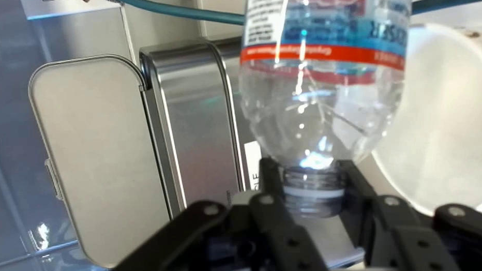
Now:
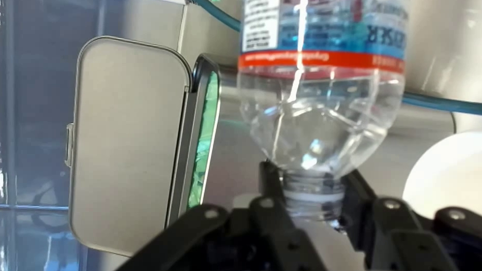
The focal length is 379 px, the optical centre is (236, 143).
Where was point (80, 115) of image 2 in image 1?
[52, 147]
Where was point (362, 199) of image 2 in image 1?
on the gripper
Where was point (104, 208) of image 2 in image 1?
[109, 226]
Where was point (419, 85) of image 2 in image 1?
hidden
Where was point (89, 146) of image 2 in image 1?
[72, 174]
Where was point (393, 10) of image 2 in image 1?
moved
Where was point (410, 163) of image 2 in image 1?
hidden
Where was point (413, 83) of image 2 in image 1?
hidden
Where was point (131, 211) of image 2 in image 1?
[134, 221]
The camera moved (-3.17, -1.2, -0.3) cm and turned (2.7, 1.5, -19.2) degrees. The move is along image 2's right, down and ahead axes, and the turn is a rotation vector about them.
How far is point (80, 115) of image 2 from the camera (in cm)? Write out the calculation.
In image 1: (52, 147)
Lens distortion: small
With the camera's turn undone = (52, 147) rotated by (-2.7, -1.5, 19.2) degrees = (46, 102)
Disparity in x = 46 - 80 = -34 px
Pixels from centre = 46 - 236 = -190 px
Depth = (focal length * move right - pixels from centre * move ahead) / disparity = (379 * (-3.17) - (-190) * (-0.3)) / (-34) = (-1201.43 - 57) / (-34) = -1258.43 / (-34) = 37.0 cm
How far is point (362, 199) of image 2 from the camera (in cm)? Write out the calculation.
In image 1: it moves with the camera, so can't triangulate
Estimated depth: about 13.5 cm
